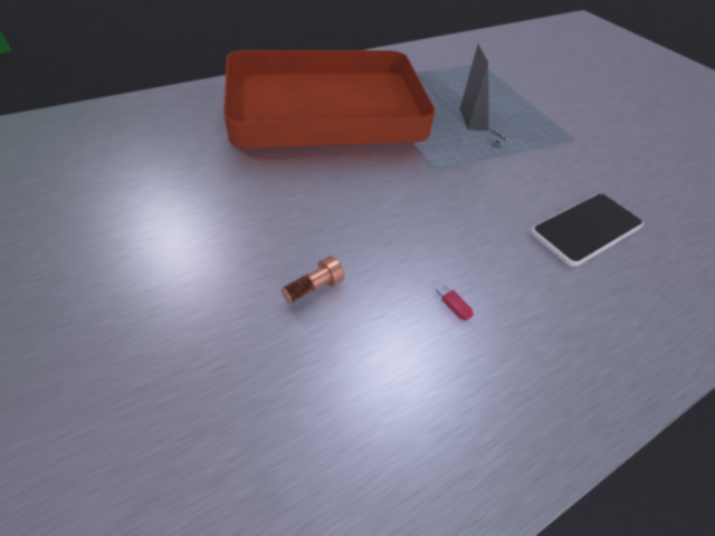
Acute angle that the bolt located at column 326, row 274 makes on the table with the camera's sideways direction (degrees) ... 38
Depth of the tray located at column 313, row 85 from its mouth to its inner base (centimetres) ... 3.9
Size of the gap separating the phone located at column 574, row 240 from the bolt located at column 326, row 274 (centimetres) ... 25.2
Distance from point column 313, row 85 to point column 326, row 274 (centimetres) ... 43.6
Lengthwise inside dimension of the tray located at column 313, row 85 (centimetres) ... 30.3
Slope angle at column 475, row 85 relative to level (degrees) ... 89
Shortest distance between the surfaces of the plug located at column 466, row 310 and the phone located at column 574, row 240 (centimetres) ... 15.0
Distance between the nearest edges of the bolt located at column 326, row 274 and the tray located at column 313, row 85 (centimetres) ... 23.3
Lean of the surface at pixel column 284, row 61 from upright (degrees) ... 0
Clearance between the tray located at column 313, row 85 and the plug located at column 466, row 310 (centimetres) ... 27.3
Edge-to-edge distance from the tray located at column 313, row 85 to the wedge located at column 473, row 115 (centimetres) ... 6.5
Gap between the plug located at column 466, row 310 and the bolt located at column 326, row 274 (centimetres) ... 10.0
